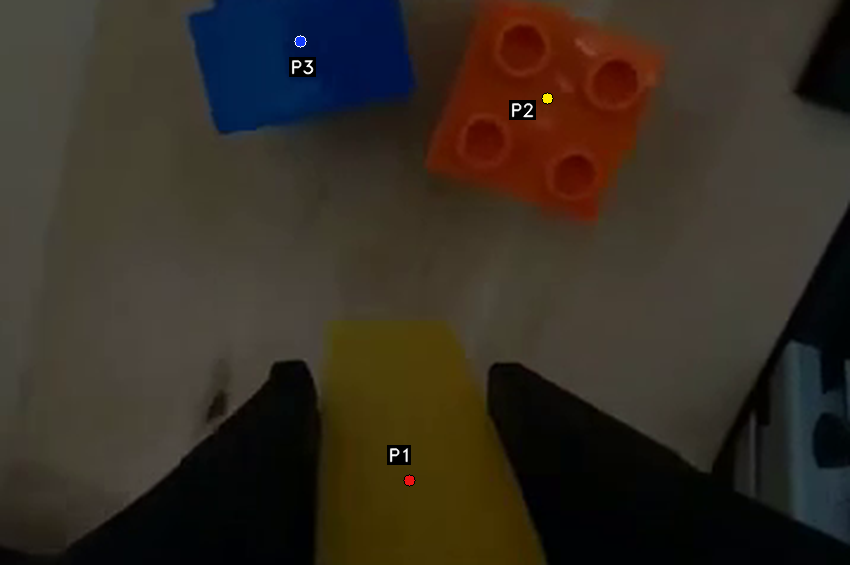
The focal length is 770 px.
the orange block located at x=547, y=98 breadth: 3.1 centimeters.
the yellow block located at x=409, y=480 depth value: 8.7 centimeters.
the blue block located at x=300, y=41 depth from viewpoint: 11.4 centimeters.
